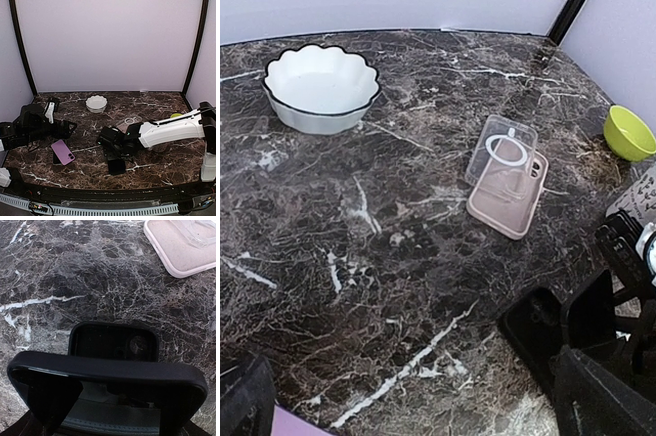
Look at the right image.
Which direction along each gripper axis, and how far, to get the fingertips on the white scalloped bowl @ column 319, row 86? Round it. The move is 12cm left, 4cm up and 38cm forward.
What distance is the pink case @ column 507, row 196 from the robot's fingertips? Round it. It measures 33cm.
